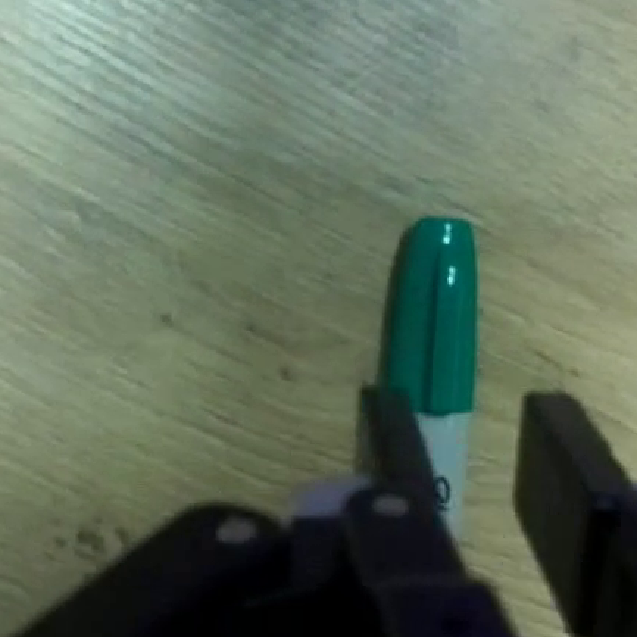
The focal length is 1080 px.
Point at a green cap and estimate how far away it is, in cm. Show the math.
Pixel: (430, 319)
Opposite edges: (426, 413), (433, 218)
Apparent size = sqrt((433 - 426)^2 + (413 - 218)^2) = 195 px
True size ≈ 5.0 cm
Distance = focal length * true size / apparent size = 1080 * 5.0 / 195 = 27.7 cm
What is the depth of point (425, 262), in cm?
27.4
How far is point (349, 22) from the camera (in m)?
0.290
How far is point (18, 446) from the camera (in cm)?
28.6
